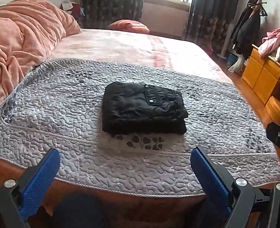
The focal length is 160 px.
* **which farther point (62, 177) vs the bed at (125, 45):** the bed at (125, 45)
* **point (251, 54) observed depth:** 2.09 metres
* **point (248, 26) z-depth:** 2.00 metres
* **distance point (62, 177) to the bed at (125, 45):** 1.18 metres
